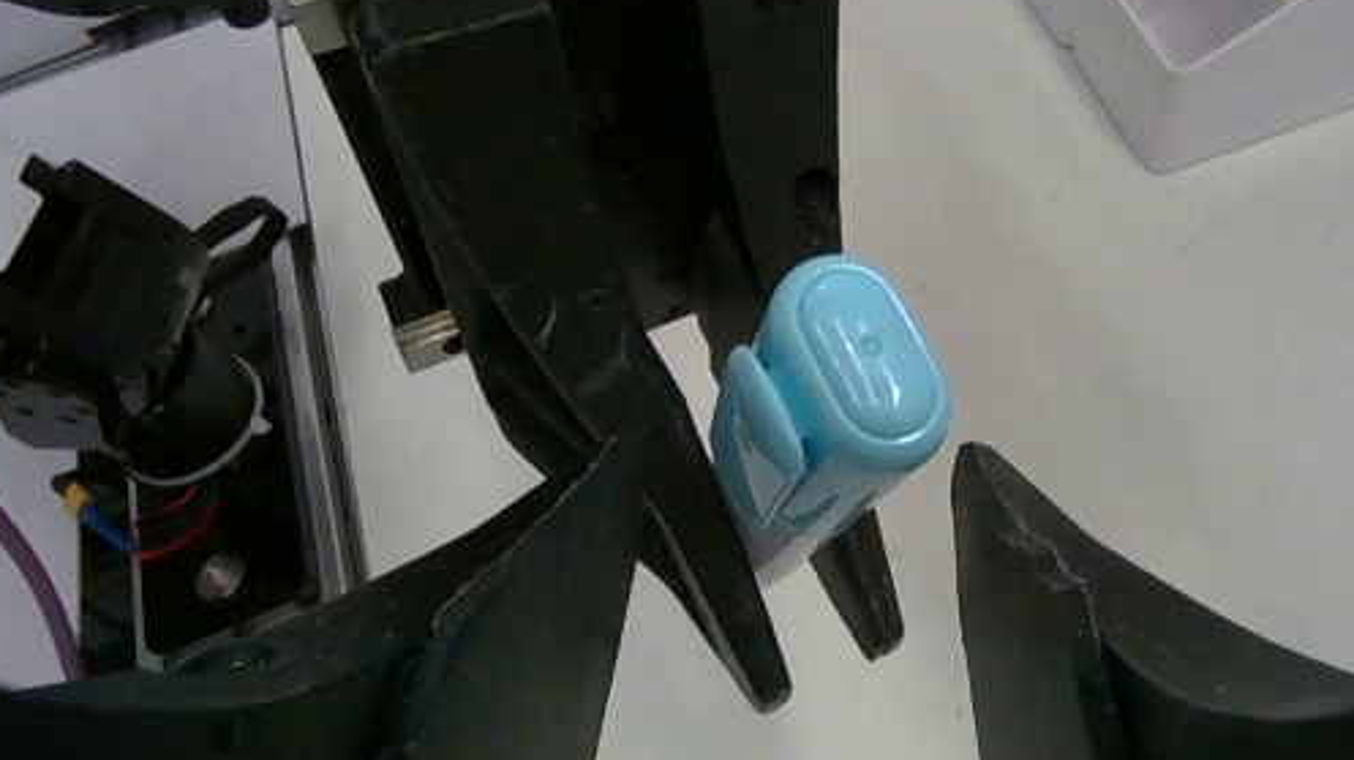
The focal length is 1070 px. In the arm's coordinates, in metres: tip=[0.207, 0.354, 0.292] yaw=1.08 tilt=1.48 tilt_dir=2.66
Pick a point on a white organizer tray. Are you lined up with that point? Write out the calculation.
White organizer tray: pixel (1325, 47)
Where the gripper would land, going straight down: (820, 553)
Gap right in the picture ≈ 0.196 m
Gap up in the picture ≈ 0.297 m
Picture right, in the arm's axes = (cos(yaw), sin(yaw)) = (cos(1.08), sin(1.08)) = (0.471, 0.882)
Picture up, in the arm's axes = (-sin(yaw), cos(yaw)) = (-0.882, 0.471)
Move = gap right × picture right + gap up × picture up = 0.196 × (0.471, 0.882) + 0.297 × (-0.882, 0.471) = (-0.170, 0.313) m
Target = tip + move = (0.207, 0.354) + (-0.170, 0.313) = (0.037, 0.667) m
Length of the move = √((-0.170)² + 0.313²) = 0.356 m
Lined up (within 0.02 m)? 0.356 ≥ 0.02, so no
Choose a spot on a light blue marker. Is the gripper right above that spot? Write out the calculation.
Light blue marker: pixel (835, 401)
Where the gripper would land, going straight down: (820, 553)
Gap right in the picture ≈ 0.011 m
Gap up in the picture ≈ -0.016 m (as if seen from straight overhead; perspective puts the point's pixel above the landing spot)
Picture right, in the arm's axes = (cos(yaw), sin(yaw)) = (cos(1.08), sin(1.08)) = (0.471, 0.882)
Picture up, in the arm's axes = (-sin(yaw), cos(yaw)) = (-0.882, 0.471)
Move = gap right × picture right + gap up × picture up = 0.011 × (0.471, 0.882) + (-0.016) × (-0.882, 0.471) = (0.019, 0.002) m
Target = tip + move = (0.207, 0.354) + (0.019, 0.002) = (0.226, 0.356) m
Length of the move = √(0.019² + 0.002²) = 0.019 m
Lined up (within 0.02 m)? 0.019 < 0.02, so yes
